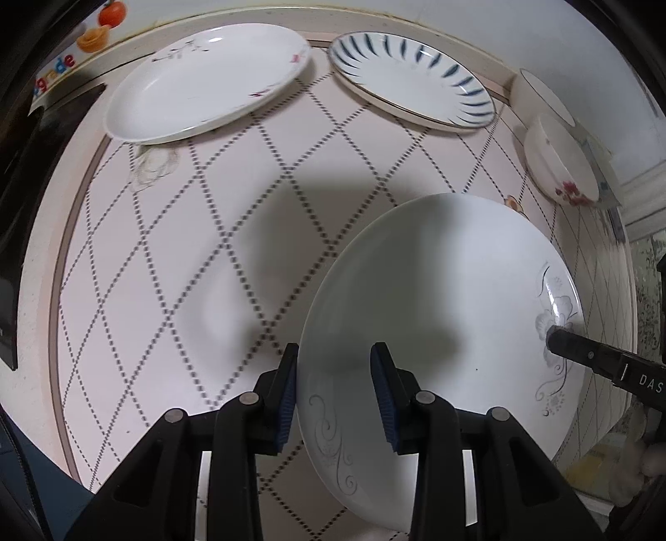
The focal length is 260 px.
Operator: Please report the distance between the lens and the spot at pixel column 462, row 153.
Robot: Around 9.1 inches
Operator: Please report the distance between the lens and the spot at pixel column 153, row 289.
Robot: Around 6.4 inches
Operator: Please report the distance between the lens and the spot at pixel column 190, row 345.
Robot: Around 6.3 inches
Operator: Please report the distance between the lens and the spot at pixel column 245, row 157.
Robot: Around 7.6 inches
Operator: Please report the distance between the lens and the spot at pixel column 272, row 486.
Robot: Around 5.9 inches
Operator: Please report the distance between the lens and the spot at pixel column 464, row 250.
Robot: Around 6.6 inches
